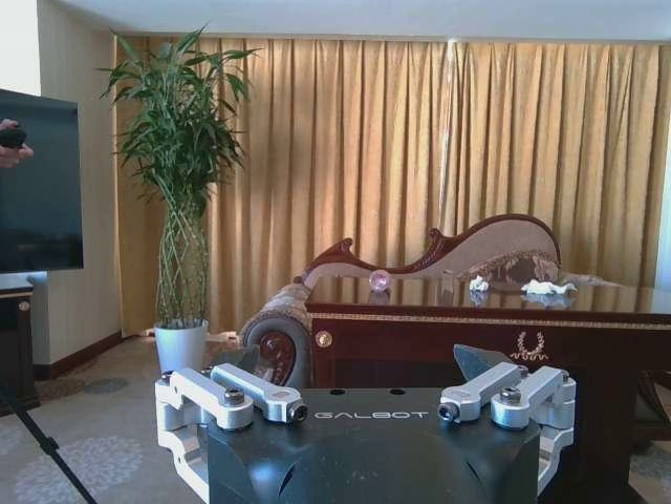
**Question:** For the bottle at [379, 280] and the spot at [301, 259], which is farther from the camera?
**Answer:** The spot at [301, 259]

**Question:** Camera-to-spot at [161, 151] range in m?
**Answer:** 2.38 m

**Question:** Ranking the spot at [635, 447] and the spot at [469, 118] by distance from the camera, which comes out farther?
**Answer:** The spot at [469, 118]

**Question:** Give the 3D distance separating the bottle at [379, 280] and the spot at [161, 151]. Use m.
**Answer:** 1.76 m

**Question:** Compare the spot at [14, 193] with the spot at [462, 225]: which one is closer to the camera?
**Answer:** The spot at [14, 193]

